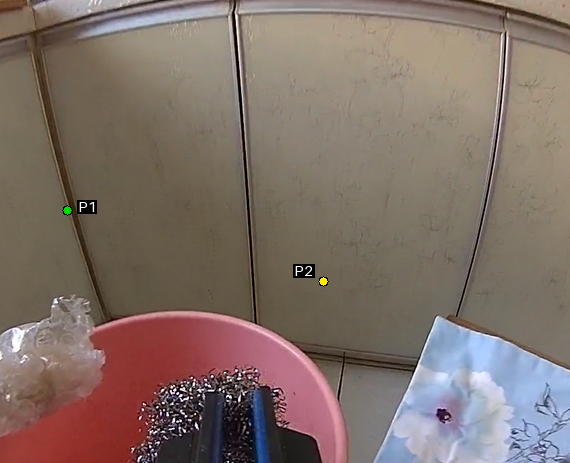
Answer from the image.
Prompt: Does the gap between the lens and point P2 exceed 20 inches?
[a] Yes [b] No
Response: a

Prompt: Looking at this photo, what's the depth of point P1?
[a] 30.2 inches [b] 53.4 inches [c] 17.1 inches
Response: a

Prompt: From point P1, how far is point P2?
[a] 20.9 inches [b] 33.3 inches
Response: a

